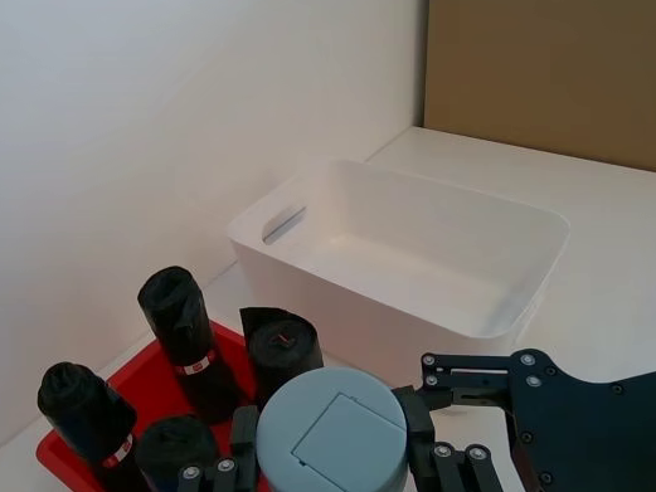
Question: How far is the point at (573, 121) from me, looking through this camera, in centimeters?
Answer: 78.8 centimeters

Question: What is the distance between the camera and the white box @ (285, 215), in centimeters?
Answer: 59.4 centimeters

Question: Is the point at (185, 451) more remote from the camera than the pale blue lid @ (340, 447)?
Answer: yes

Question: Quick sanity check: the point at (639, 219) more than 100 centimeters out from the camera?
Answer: no

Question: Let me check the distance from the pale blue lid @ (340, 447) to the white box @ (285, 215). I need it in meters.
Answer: 0.449 meters

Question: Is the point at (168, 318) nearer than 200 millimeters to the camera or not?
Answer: no

